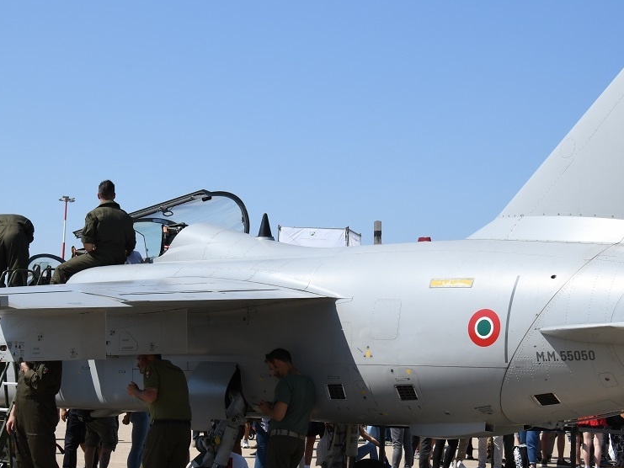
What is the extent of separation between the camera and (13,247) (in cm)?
1197

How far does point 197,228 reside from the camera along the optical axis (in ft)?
38.0

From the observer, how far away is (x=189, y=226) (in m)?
11.7

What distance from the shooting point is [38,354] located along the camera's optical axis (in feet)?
30.4

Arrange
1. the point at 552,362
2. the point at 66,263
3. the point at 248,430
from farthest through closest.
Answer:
the point at 248,430, the point at 66,263, the point at 552,362

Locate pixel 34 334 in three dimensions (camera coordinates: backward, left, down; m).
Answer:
(-9.26, 2.44, 0.89)

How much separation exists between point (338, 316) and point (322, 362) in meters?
0.45

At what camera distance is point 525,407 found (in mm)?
8173

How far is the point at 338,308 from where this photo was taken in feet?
30.3

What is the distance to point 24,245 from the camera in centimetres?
1208

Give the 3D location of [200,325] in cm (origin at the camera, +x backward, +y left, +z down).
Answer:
(-1022, 109, 89)

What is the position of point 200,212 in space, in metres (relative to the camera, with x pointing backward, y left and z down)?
(-11.96, 1.27, -0.24)

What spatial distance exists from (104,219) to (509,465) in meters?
8.86

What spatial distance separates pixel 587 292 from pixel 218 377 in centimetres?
384

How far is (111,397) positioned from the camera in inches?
409

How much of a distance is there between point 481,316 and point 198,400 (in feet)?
10.3

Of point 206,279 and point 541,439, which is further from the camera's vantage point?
point 541,439

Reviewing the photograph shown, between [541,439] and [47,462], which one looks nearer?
[47,462]

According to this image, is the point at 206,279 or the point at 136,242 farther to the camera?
the point at 136,242

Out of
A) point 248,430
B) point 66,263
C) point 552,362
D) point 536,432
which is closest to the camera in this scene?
point 552,362

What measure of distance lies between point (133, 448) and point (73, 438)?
966mm

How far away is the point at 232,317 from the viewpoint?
10059mm

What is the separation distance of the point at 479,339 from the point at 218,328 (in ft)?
9.73
